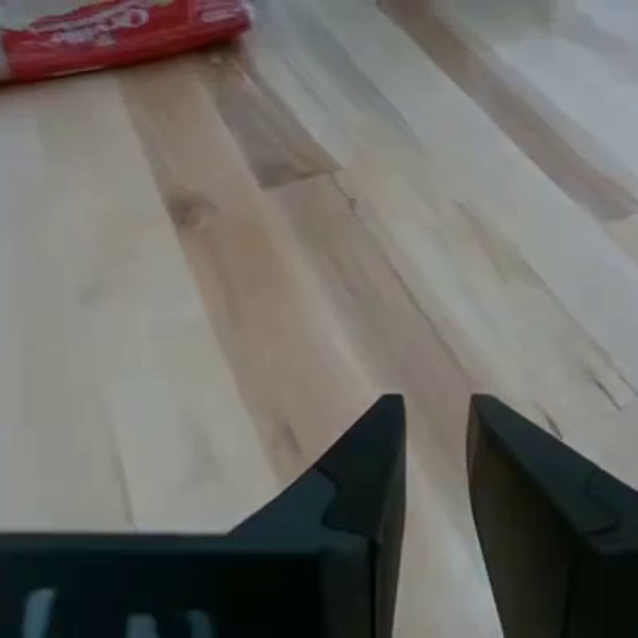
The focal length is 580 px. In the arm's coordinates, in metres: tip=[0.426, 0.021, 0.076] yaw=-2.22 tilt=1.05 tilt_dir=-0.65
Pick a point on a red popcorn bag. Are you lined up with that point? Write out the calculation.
Red popcorn bag: at (23, 41)
Where the gripper would land if lowered vertically: (420, 558)
Error right in the picture ≈ -0.203 m
Error up in the picture ≈ 0.253 m
Picture right, in the arm's axes = (cos(yaw), sin(yaw)) = (cos(-2.22), sin(-2.22)) = (-0.605, -0.797)
Picture up, in the arm's axes = (-sin(yaw), cos(yaw)) = (0.797, -0.605)
Move = error right × picture right + error up × picture up = -0.203 × (-0.605, -0.797) + 0.253 × (0.797, -0.605) = (0.324, 0.009) m
Goal = tip + move = (0.426, 0.021) + (0.324, 0.009) = (0.750, 0.030) m
Length of the move = √(0.324² + 0.009²) = 0.324 m
Lined up (within 0.02 m)? 0.324 ≥ 0.02, so no
